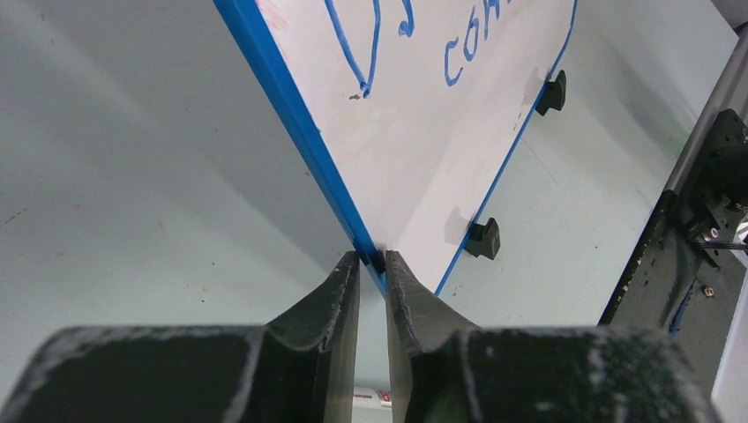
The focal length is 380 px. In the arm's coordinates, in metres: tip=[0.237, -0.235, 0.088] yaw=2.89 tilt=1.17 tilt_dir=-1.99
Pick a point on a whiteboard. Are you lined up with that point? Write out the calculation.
Whiteboard: pixel (400, 79)
Spot straight below the gripper: (372, 260)
Offset right in the picture ≈ -0.007 m, after correcting for the viewing angle (in raw pixels, the point is right of the landing spot)
Offset up in the picture ≈ 0.051 m
Picture right, in the arm's axes = (cos(yaw), sin(yaw)) = (cos(2.89), sin(2.89)) = (-0.969, 0.249)
Picture up, in the arm's axes = (-sin(yaw), cos(yaw)) = (-0.249, -0.969)
Move = offset right · picture right + offset up · picture up = -0.007 · (-0.969, 0.249) + 0.051 · (-0.249, -0.969) = (-0.006, -0.051) m
Target = tip + move = (0.237, -0.235) + (-0.006, -0.051) = (0.231, -0.286) m
Distance to move = √((-0.006)² + (-0.051)²) = 0.051 m
Lined up (within 0.02 m)? 0.051 ≥ 0.02, so no
